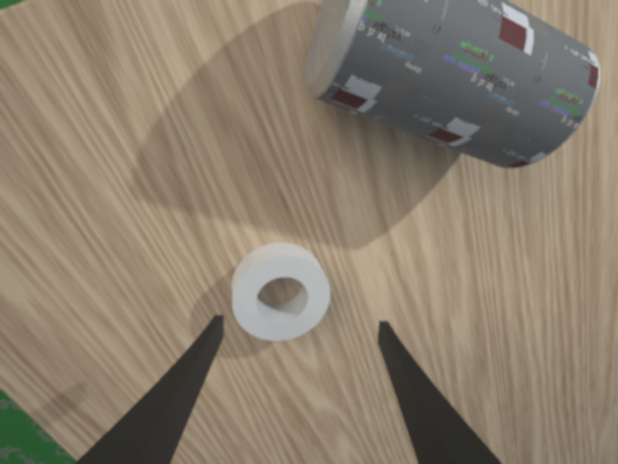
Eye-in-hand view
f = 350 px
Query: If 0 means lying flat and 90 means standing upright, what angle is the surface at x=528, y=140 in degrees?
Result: 37°.
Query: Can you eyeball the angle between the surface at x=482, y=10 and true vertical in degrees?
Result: 60°.
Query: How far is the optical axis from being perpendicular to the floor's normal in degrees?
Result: 65°.
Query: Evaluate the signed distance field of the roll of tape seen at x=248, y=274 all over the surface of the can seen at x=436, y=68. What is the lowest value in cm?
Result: 8.5 centimetres.
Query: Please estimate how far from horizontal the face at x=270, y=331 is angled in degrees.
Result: 0°.
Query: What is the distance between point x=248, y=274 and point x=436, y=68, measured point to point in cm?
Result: 13.9 centimetres.
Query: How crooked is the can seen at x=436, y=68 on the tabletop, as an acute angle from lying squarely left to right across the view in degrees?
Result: 19°.
